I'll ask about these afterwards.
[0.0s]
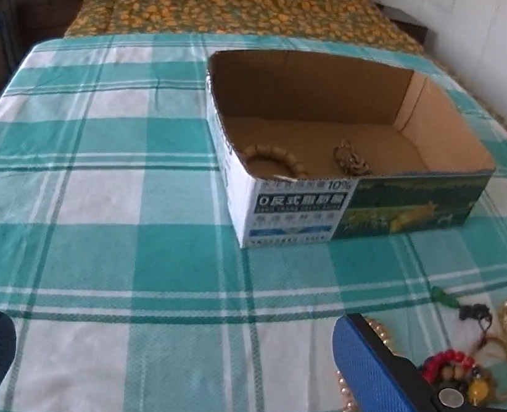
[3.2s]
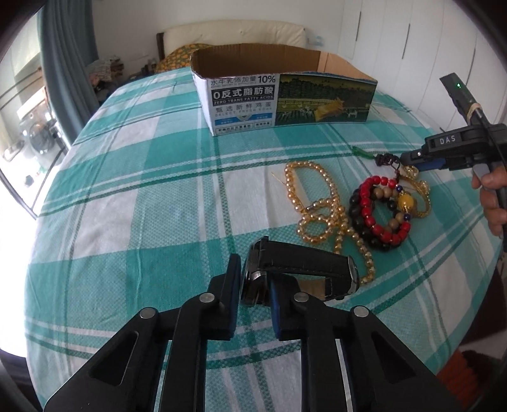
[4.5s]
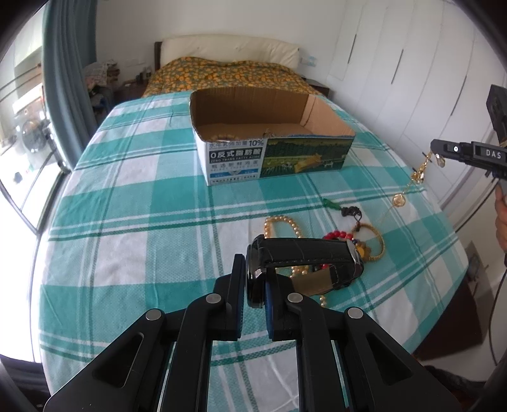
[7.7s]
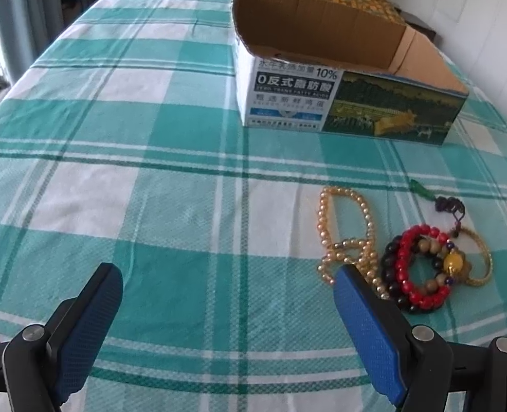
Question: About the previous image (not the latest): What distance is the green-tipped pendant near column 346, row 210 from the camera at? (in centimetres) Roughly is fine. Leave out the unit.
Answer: 29

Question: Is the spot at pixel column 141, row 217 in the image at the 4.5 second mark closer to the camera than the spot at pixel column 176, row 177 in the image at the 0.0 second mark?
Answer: Yes

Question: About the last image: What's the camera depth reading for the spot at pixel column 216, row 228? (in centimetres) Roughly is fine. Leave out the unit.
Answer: 23

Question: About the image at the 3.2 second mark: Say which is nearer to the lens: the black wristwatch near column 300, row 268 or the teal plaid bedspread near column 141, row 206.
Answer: black wristwatch

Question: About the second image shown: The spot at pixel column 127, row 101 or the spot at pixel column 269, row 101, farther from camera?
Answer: spot at pixel column 127, row 101

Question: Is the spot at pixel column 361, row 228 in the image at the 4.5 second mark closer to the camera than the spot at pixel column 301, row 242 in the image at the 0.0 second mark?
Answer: Yes

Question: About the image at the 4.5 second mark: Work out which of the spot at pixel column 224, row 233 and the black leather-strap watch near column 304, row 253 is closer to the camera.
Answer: black leather-strap watch near column 304, row 253

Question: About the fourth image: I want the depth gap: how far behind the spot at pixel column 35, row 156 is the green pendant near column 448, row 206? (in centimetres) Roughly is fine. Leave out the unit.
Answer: 4

